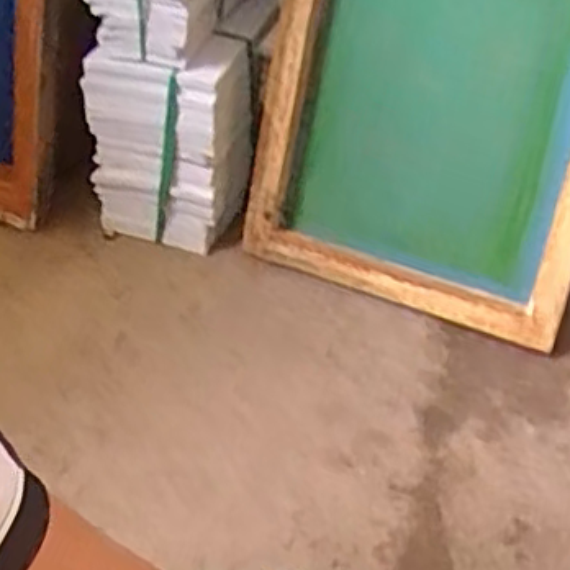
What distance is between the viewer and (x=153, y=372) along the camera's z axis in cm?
92.1

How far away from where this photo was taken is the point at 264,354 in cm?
94.8

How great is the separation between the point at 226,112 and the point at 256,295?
0.691 feet

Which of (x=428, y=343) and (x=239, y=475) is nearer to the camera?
(x=239, y=475)

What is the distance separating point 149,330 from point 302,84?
0.320 meters

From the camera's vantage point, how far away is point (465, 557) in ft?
2.505

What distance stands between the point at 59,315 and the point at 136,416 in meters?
0.161

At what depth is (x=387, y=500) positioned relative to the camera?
0.800 meters

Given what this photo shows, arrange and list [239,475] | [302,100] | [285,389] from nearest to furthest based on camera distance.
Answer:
[239,475]
[285,389]
[302,100]

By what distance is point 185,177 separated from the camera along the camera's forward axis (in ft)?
3.306

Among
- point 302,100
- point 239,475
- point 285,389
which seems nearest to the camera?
point 239,475

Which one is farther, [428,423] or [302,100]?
[302,100]

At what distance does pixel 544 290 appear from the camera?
3.063ft

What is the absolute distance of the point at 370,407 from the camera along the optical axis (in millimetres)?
897

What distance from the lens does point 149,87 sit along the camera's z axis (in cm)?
95.8

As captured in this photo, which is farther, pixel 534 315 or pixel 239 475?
pixel 534 315

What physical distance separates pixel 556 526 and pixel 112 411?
0.415 metres

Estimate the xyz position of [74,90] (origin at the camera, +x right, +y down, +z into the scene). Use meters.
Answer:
(-0.231, -0.213, 0.993)

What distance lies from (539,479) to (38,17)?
0.693m

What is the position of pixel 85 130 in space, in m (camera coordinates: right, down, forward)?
(-0.221, -0.172, 1.009)

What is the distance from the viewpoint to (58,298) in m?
0.985

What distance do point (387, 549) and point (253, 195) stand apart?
444 mm

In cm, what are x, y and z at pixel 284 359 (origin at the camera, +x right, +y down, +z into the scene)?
(-0.1, 7.6, 94.3)
